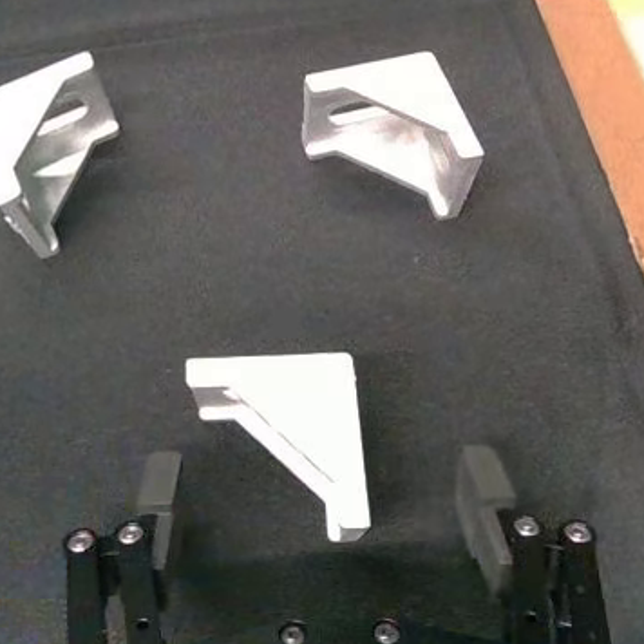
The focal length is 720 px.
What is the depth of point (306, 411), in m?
0.17
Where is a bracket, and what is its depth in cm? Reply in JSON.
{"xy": [368, 123], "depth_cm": 22.6}
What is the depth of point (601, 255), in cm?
21.6
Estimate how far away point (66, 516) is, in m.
0.19
